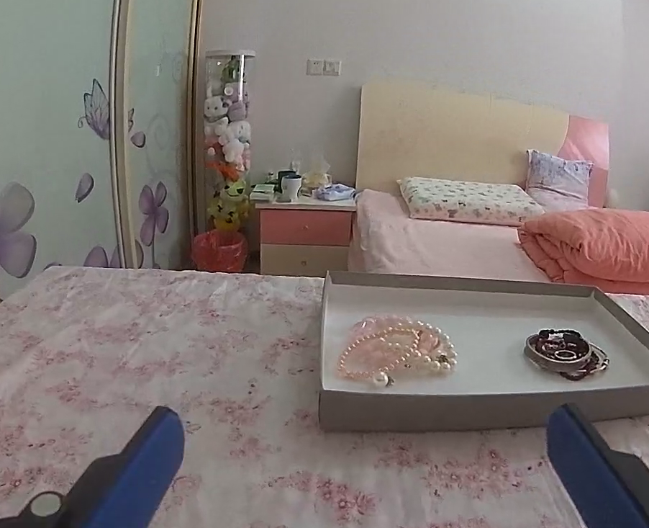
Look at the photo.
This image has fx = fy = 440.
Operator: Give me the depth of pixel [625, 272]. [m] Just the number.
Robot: 1.141
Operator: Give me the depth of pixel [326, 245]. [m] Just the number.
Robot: 2.122
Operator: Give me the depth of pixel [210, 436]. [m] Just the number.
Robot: 0.279
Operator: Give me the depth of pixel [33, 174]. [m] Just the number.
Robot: 0.976
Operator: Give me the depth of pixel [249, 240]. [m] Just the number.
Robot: 2.228
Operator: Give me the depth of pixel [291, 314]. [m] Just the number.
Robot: 0.452
